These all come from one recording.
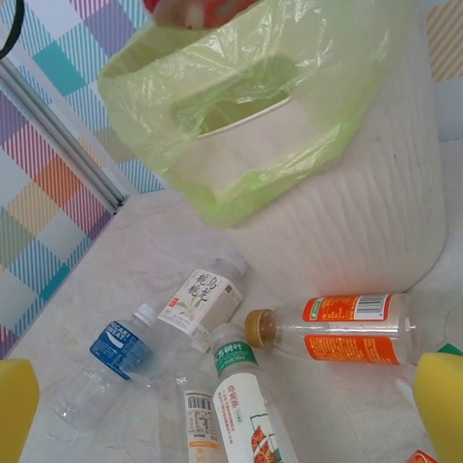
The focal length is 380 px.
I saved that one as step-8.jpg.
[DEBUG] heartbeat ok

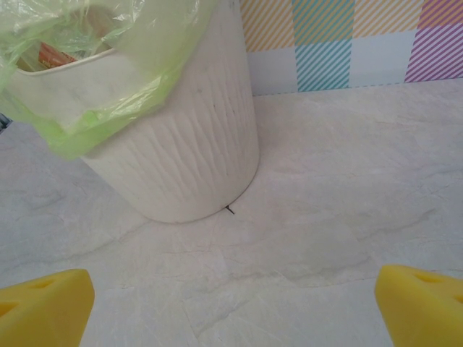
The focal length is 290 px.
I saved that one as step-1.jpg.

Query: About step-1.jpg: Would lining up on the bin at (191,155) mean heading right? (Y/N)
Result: N
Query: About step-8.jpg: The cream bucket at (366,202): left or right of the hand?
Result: right
